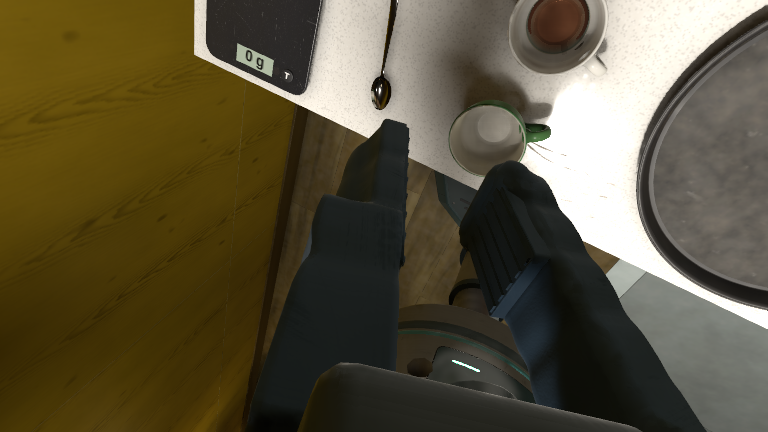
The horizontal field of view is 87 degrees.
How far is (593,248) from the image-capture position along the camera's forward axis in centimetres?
151.0

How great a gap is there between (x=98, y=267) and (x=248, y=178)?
23.41 inches

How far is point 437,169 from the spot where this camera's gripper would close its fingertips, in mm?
428

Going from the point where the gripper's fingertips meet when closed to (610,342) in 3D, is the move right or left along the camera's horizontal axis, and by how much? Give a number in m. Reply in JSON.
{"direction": "right", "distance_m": 0.043}

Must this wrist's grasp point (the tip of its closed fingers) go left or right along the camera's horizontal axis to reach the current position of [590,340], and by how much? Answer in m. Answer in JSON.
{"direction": "right", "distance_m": 0.040}

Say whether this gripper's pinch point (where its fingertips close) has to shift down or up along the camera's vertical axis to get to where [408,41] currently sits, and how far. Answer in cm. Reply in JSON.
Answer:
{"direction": "up", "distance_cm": 19.5}

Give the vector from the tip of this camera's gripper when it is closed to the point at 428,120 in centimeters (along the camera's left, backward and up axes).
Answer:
(-5.4, -38.9, 10.8)

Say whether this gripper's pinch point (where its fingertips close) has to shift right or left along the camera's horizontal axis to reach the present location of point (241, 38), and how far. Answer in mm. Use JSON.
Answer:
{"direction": "left", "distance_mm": 203}

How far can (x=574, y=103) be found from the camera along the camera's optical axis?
1.519 ft

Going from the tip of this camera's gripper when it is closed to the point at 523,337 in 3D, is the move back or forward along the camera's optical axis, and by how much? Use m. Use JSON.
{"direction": "back", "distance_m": 0.037}

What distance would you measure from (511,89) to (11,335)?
110.0 centimetres

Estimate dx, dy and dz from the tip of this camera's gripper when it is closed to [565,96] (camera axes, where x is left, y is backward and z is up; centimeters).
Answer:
(-20.2, -31.3, 11.7)

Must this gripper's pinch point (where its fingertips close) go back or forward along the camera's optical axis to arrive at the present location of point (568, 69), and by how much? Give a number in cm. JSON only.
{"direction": "forward", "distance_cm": 24.5}

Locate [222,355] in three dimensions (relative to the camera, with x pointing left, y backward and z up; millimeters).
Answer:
(844, -2115, -729)

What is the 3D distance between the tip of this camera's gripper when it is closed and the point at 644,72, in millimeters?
405

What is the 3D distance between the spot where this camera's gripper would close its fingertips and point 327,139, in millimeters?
1609

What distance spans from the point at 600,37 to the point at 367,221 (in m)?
0.386

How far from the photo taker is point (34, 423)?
1.055m

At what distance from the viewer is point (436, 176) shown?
142.7cm

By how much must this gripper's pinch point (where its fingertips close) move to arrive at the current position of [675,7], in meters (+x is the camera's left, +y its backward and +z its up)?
(-0.275, -0.239, 0.181)
